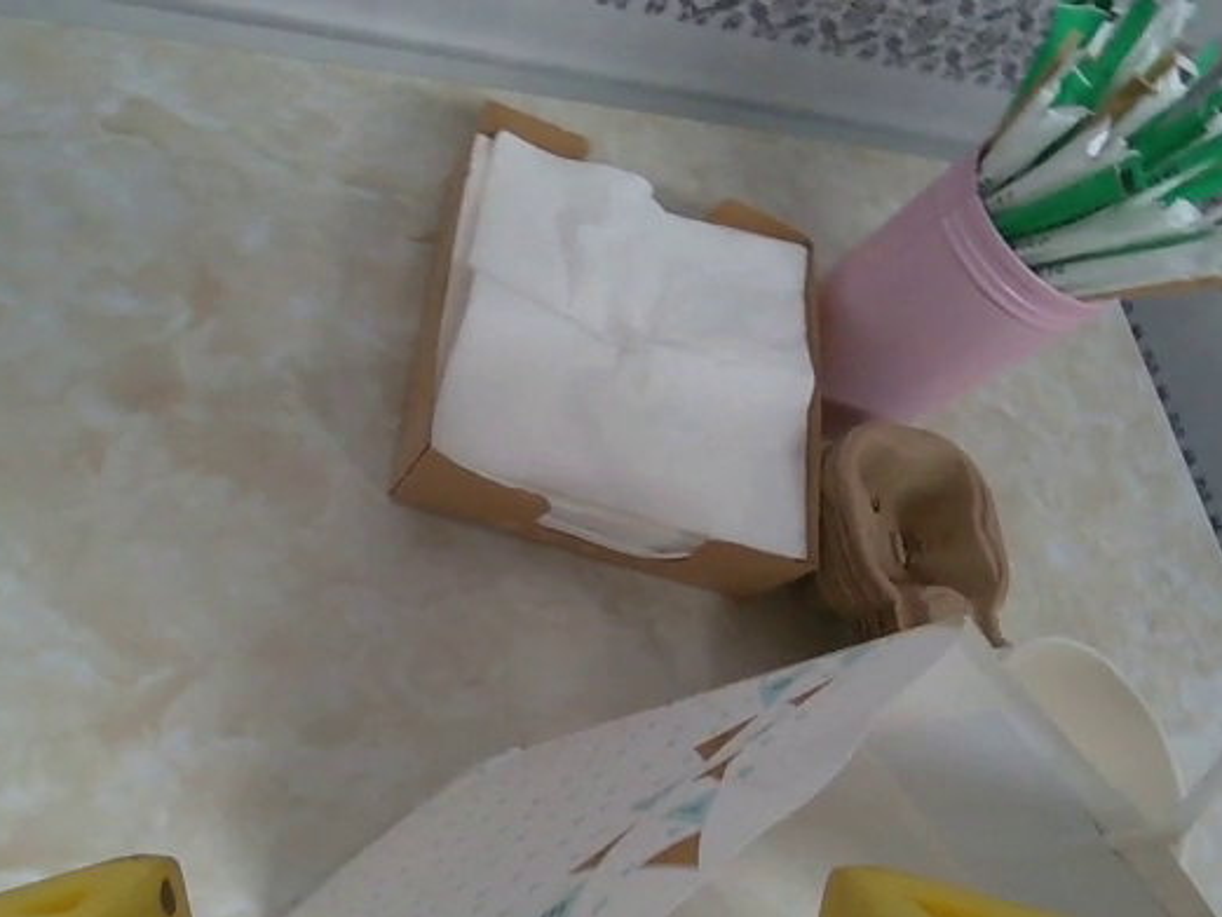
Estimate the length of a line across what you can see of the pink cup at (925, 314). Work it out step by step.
Real size ≈ 9.8 cm
Endpoints: (865, 243), (982, 381)
Size in the image = √((982 − 865)² + (381 − 243)²) = 181 px
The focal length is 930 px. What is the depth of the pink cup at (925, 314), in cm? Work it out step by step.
Depth = focal length × real size ÷ size in the image = 930 × 9.8 ÷ 181 = 50.4 cm
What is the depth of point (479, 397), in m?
0.42
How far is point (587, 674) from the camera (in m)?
0.45
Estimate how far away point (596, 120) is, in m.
0.58
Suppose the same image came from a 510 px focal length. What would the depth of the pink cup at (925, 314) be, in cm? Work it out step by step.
Depth = focal length × real size ÷ size in the image = 510 × 9.8 ÷ 181 = 27.6 cm
